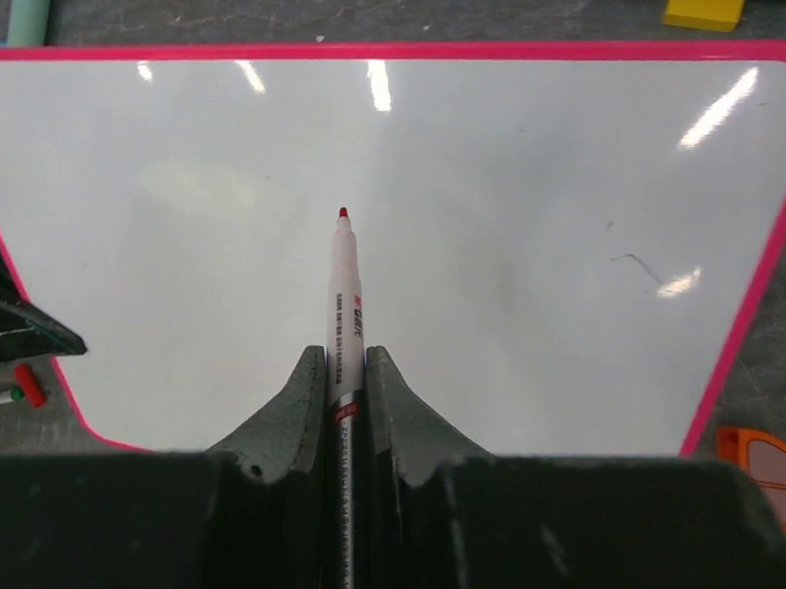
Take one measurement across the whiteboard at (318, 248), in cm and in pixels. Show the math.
True span: about 40.6 cm
Edges: (3, 250), (779, 247)
Span in the image = sqrt((779 - 3)^2 + (250 - 247)^2) = 776 px
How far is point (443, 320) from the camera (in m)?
0.273
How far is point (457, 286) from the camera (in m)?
0.259
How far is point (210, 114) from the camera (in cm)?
24.0
